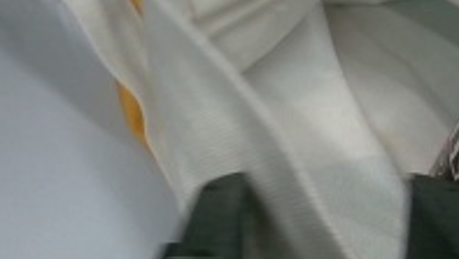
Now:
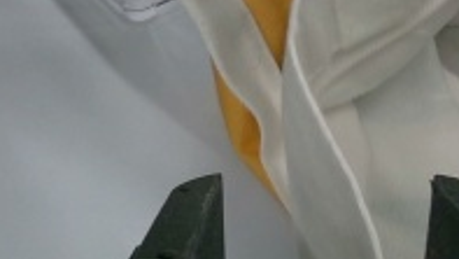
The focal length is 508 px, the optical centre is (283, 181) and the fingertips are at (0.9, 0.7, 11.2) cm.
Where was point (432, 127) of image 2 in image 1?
[319, 102]
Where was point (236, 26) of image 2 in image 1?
[114, 11]
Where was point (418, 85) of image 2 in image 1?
[308, 61]
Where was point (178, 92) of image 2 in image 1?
[81, 74]
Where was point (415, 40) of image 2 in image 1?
[280, 15]
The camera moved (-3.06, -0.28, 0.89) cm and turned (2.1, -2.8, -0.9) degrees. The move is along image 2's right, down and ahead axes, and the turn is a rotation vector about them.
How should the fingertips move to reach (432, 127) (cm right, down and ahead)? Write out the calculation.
Match in image 1: (319, 102)
Lens distortion: small
With the camera's turn undone = (319, 102) rotated by (-2.1, 2.8, 0.9) degrees = (345, 121)
Disparity in x = 345 - 432 = -87 px
Pixels from centre = 345 - 283 = 62 px
Depth = (focal length * move right - pixels from centre * move ahead) / disparity = (508 * (-3.06) - 62 * 0.89) / (-87) = (-1554.48 - 55.18) / (-87) = -1609.66 / (-87) = 18.5 cm
Right of the camera = (x - centre x) * depth / focal length = (432 - 283) * 18.5 / 508 = 5.4 cm
Down from the camera = (y - centre y) * depth / focal length = (127 - 181) * 18.5 / 508 = -2.0 cm
From the fingertips = (right, down, depth) - fingertips = (5.4, -2.0, 18.5) - (0.9, 0.7, 11.2) = (4.5, -2.7, 7.3) cm
Between the fingers? no
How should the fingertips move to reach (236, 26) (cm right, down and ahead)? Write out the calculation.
Match in image 1: (114, 11)
Lens distortion: small
With the camera's turn undone = (114, 11) rotated by (-2.1, 2.8, 0.9) degrees = (145, 31)
Disparity in x = 145 - 236 = -91 px
Pixels from centre = 145 - 283 = -138 px
Depth = (focal length * move right - pixels from centre * move ahead) / disparity = (508 * (-3.06) - (-138) * 0.89) / (-91) = (-1554.48 - (-122.82)) / (-91) = -1431.66 / (-91) = 15.7 cm
Right of the camera = (x - centre x) * depth / focal length = (236 - 283) * 15.7 / 508 = -1.5 cm
Down from the camera = (y - centre y) * depth / focal length = (26 - 181) * 15.7 / 508 = -4.8 cm
From the fingertips = (right, down, depth) - fingertips = (-1.5, -4.8, 15.7) - (0.9, 0.7, 11.2) = (-2.4, -5.5, 4.5) cm
Between the fingers? no
